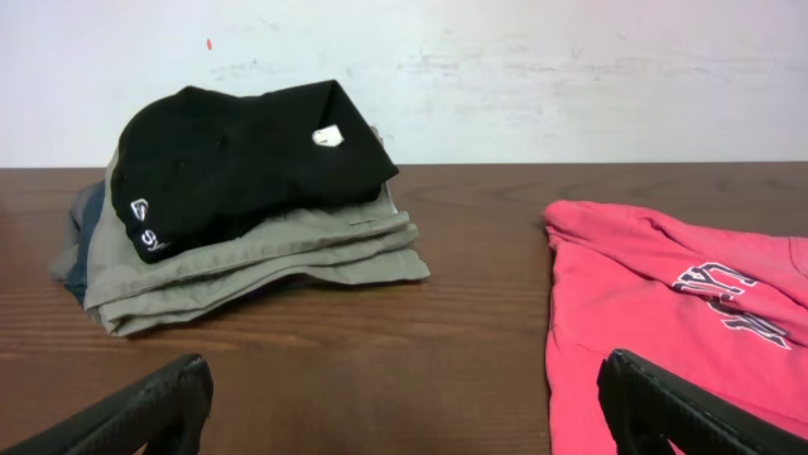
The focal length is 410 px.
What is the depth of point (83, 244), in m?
0.345
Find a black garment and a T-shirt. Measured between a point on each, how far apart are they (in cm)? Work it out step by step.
Black garment: at (222, 162), depth ≈ 33.6 cm
T-shirt: at (683, 292), depth ≈ 37.9 cm
Gap across the image ≈ 42.5 cm
Depth gap = 37.9 - 33.6 = 4.3 cm
Straight-line distance = √(gap across the image² + depth gap²) = √(42.5² + 4.3²) = 42.7 cm
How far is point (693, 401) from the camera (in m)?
0.068
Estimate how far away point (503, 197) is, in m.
0.529
